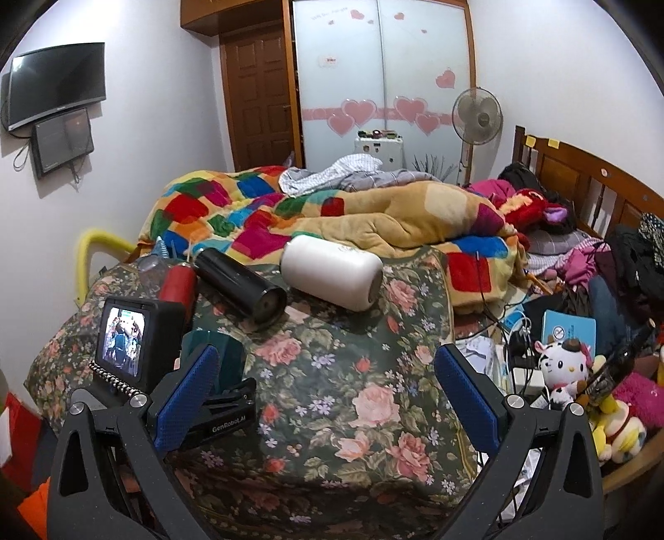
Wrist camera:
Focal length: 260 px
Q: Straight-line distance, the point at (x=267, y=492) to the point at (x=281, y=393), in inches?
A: 5.1 in
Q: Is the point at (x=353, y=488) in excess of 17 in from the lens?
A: no
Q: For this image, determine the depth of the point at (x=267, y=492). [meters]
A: 0.212 m
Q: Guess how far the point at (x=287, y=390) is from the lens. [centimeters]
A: 28.0 cm
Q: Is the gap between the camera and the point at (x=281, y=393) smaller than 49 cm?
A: yes
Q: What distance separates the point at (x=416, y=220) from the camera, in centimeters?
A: 65.3 cm
